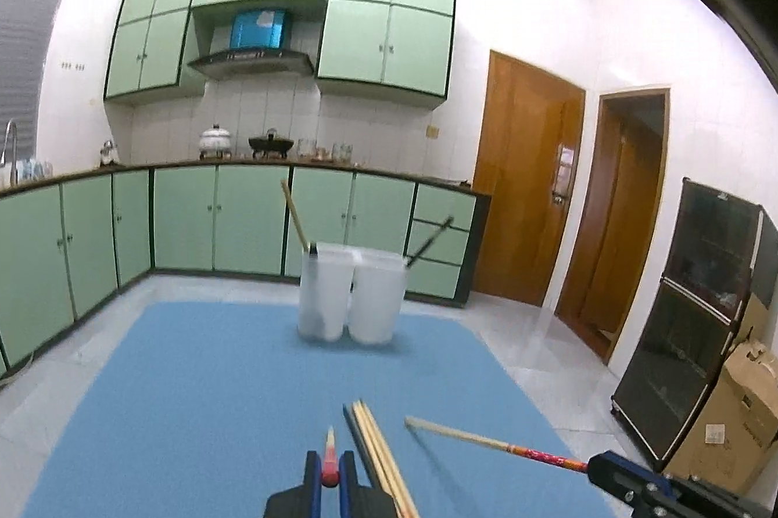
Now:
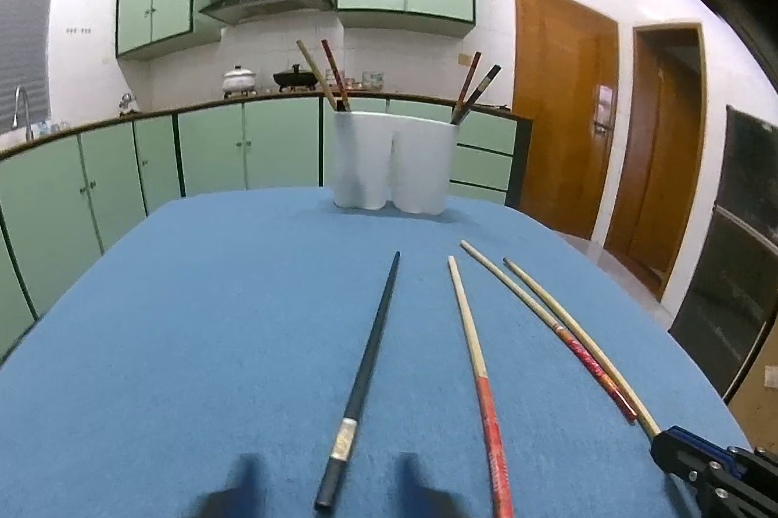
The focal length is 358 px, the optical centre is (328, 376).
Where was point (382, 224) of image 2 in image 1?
[338, 362]
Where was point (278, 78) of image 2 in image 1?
[252, 142]
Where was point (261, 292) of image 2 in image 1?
[245, 445]
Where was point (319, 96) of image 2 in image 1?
[290, 167]
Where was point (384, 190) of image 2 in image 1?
[341, 323]
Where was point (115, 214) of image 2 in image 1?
[88, 269]
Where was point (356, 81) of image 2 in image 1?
[326, 151]
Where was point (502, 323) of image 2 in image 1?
[420, 472]
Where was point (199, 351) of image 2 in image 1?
[208, 499]
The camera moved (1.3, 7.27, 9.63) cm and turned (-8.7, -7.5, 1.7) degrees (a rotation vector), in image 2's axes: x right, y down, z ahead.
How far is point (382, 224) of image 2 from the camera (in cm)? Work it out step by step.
Match in image 1: (338, 362)
Lens distortion: too large to triangulate
Estimated depth ≈ 35.1 cm
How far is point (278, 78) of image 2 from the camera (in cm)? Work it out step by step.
Match in image 1: (252, 142)
Lens distortion: too large to triangulate
Estimated depth ≈ 159.6 cm
